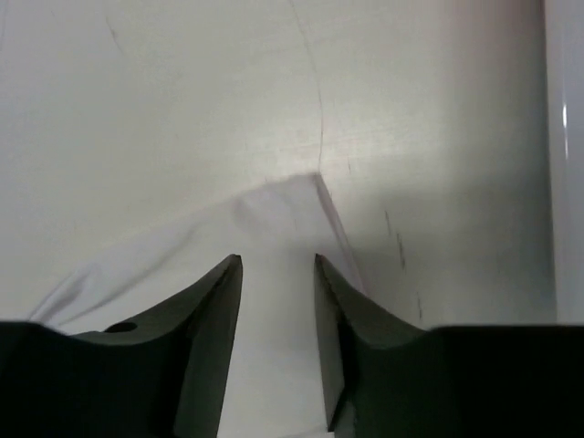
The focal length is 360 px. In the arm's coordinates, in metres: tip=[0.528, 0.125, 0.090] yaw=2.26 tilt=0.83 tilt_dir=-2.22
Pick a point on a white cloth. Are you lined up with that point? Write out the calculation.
White cloth: pixel (280, 223)
Going straight down, the gripper lands at: (311, 242)
Error right in the picture: about -0.020 m
Error up in the picture: about 0.011 m
Picture right, in the arm's axes = (cos(yaw), sin(yaw)) = (cos(2.26), sin(2.26)) = (-0.636, 0.772)
Picture up, in the arm's axes = (-sin(yaw), cos(yaw)) = (-0.772, -0.636)
Move = error right * picture right + error up * picture up = -0.020 * (-0.636, 0.772) + 0.011 * (-0.772, -0.636) = (0.004, -0.022) m
Goal = tip + move = (0.528, 0.125) + (0.004, -0.022) = (0.532, 0.103) m
Length of the move = sqrt(0.004^2 + (-0.022)^2) = 0.022 m
Lined up (within 0.02 m)? 0.022 >= 0.02, so no
